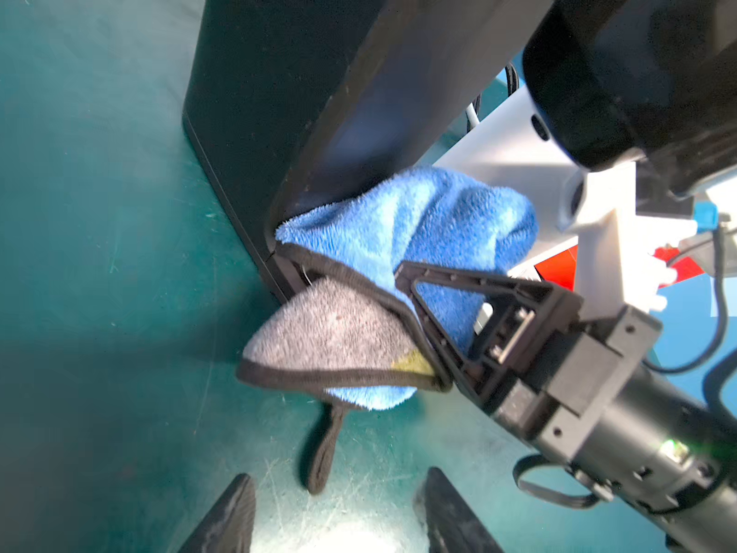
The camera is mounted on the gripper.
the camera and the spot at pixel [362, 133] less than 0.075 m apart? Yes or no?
no
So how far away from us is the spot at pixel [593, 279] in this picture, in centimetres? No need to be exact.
approx. 16 cm
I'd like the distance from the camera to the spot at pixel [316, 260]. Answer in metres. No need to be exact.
approx. 0.15 m
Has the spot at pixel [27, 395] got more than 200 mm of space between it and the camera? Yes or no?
no
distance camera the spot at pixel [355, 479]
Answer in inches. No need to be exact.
approx. 6 in
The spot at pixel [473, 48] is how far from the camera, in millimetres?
approx. 116 mm
